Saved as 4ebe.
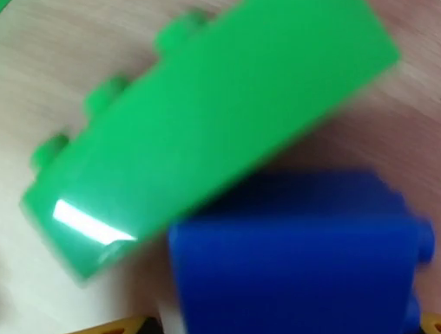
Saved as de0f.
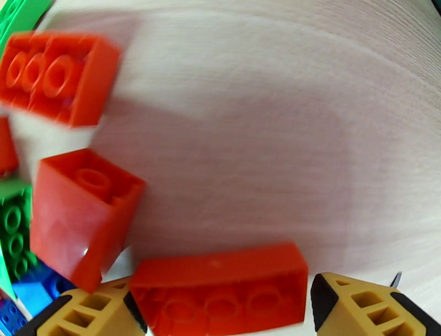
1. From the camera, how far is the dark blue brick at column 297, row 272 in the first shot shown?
5.3 centimetres.
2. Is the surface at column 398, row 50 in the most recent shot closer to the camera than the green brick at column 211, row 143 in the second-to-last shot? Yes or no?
No.
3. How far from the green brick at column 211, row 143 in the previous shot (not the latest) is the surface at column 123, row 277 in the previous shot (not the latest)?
6.2 centimetres.
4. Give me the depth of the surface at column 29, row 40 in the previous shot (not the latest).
8.2 centimetres.
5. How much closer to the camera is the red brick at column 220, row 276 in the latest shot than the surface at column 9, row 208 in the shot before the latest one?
2.2 centimetres.
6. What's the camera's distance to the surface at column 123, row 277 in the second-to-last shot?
9.4 centimetres.
